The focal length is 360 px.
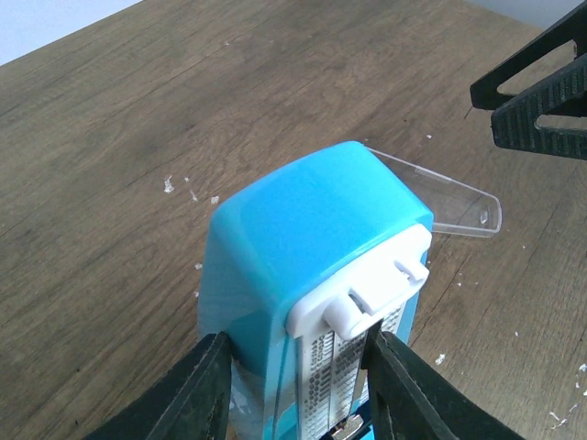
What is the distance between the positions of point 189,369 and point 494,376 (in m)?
0.239

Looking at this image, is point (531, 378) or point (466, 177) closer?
point (531, 378)

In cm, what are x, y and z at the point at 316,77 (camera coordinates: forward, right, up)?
(40.9, 2.2, 16.7)

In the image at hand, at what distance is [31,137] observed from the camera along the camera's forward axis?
1.147 feet

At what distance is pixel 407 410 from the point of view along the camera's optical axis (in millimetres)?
64

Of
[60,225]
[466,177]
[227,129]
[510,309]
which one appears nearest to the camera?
[510,309]

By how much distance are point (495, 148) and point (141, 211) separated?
0.339 metres

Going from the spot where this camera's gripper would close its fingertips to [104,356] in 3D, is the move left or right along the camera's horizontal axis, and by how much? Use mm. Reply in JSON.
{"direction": "left", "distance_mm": 131}

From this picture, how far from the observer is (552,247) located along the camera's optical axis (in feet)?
0.962

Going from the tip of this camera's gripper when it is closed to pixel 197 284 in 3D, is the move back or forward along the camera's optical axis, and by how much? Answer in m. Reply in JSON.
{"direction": "forward", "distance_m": 0.174}

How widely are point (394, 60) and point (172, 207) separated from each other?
0.314 metres

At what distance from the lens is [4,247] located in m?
0.282

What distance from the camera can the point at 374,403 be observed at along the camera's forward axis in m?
0.088

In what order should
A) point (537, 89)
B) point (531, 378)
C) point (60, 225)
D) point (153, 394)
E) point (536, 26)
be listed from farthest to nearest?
point (536, 26), point (60, 225), point (531, 378), point (537, 89), point (153, 394)

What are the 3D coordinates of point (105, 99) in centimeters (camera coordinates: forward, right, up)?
(38.2, -20.6, 13.3)

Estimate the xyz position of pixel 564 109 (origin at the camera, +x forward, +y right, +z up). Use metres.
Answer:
(0.204, 0.154, 0.065)

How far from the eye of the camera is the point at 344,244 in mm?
61

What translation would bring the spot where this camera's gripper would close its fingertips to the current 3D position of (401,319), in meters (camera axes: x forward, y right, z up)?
(0.003, 0.028, 0.008)

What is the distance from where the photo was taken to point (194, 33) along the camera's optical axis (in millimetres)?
454

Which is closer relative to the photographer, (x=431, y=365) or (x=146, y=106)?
(x=431, y=365)

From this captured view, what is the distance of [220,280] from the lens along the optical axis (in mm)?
75

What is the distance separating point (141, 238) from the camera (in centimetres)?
29.0

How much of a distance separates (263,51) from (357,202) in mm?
425

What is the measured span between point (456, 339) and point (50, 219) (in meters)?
0.333

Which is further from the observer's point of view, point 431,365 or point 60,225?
point 60,225

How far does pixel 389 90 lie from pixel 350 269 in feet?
1.264

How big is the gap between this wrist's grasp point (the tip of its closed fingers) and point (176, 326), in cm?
18.3
